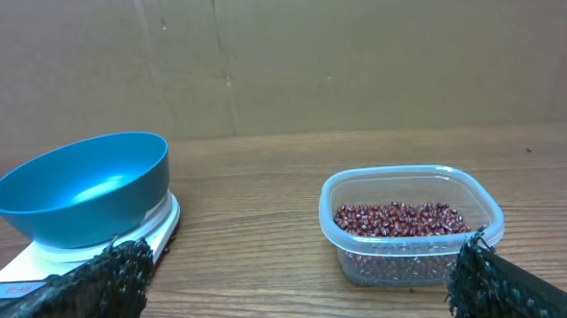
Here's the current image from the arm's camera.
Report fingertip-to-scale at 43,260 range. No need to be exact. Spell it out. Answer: thirty-seven centimetres
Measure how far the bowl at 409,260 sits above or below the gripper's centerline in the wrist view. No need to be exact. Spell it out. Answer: thirteen centimetres down
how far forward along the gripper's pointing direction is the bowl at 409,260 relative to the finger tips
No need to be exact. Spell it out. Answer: twelve centimetres
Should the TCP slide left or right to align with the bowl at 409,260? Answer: right
